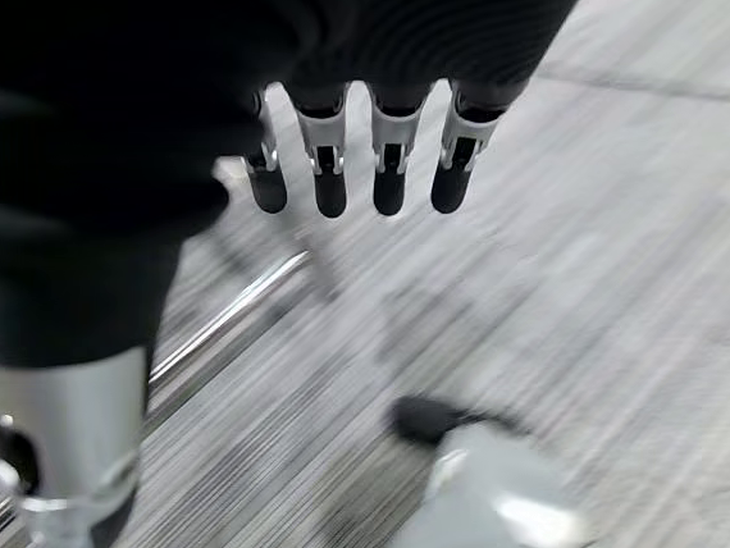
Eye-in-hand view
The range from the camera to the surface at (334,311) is 66.1 centimeters.
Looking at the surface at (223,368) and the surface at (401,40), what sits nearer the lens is the surface at (401,40).
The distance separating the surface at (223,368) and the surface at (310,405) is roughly 15.1 centimeters.
